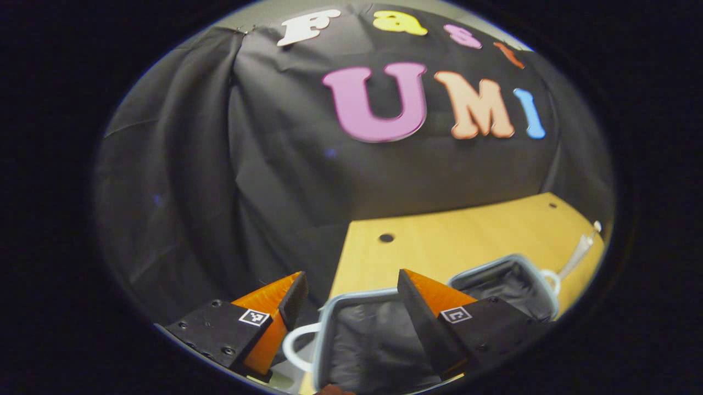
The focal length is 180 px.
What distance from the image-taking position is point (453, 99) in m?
0.402

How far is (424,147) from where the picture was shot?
503 mm

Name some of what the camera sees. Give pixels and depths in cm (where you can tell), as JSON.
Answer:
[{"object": "wooden table", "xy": [467, 236], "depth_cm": 47.0}, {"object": "pale tube", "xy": [582, 252]}, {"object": "small suitcase", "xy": [362, 340]}]

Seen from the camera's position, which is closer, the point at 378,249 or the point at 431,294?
the point at 431,294

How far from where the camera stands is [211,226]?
419mm

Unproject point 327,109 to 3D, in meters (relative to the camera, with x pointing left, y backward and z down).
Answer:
(0.075, -0.468, -0.321)

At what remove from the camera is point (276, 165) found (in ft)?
1.872

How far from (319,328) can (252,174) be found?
573mm

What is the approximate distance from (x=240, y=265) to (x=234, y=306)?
57.9 cm

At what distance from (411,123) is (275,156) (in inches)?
18.16

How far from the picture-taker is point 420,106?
42.9cm

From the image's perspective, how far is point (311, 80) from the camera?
419mm

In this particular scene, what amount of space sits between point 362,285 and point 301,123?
0.563 meters

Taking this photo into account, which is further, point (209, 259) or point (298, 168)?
point (298, 168)

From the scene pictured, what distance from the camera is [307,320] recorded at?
667mm

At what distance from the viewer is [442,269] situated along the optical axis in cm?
37.6

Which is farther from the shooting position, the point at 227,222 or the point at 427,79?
the point at 227,222

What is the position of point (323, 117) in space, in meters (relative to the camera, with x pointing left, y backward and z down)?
(0.086, -0.483, -0.297)
